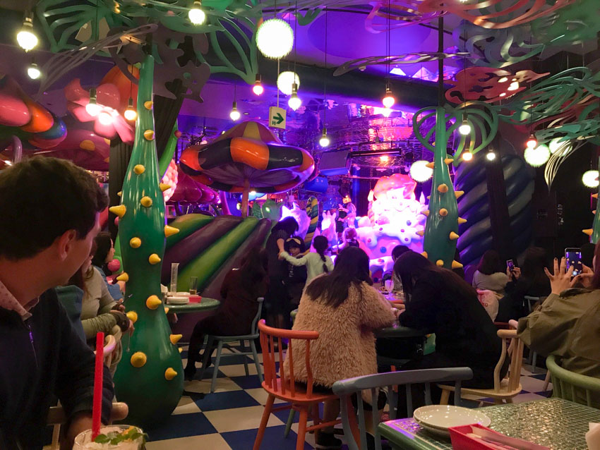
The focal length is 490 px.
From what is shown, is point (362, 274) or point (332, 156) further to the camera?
point (332, 156)

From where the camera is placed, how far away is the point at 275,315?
6188 millimetres

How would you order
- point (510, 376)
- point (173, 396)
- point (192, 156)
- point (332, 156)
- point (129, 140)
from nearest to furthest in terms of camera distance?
point (510, 376) → point (173, 396) → point (129, 140) → point (192, 156) → point (332, 156)

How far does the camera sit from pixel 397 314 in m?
3.55

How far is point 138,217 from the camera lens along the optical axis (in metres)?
3.48

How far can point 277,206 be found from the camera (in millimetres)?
11078

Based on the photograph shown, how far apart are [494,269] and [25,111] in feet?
17.8

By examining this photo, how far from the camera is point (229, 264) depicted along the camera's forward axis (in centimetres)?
664

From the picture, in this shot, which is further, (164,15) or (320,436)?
(164,15)

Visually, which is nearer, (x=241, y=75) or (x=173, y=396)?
(x=173, y=396)

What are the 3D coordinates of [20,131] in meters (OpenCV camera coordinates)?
(-3.16, -1.06, 5.50)

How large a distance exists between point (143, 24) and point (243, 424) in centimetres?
315

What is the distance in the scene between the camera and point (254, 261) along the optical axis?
4.97m

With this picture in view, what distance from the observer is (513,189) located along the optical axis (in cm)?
873

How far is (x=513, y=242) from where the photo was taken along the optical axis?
8.68 metres

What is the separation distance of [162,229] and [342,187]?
1612 centimetres

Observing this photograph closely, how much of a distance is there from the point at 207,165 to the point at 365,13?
10.2ft

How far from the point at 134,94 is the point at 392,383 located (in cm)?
418

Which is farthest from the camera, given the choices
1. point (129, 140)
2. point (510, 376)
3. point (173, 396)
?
point (129, 140)

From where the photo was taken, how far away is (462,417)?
4.48 feet

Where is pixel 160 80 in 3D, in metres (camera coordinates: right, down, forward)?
(-1.19, -1.23, 4.16)

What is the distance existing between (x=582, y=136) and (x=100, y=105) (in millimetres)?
7147

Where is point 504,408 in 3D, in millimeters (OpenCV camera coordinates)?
(645, 581, 1538)
